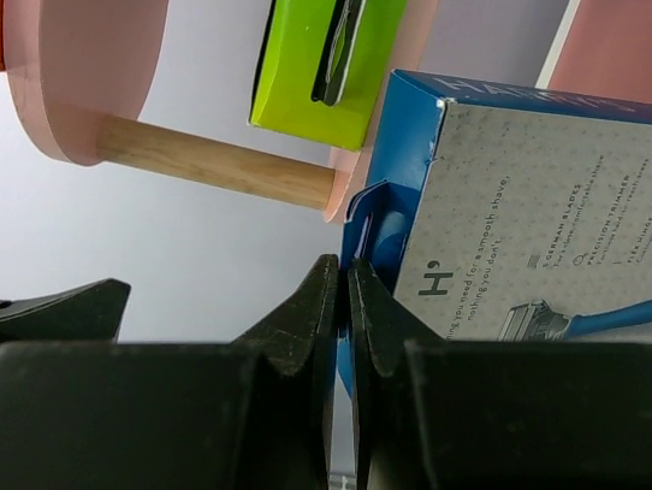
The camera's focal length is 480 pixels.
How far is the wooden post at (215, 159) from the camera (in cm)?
30.9
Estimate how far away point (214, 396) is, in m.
0.04
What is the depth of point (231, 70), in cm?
50.3
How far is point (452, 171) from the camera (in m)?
0.12
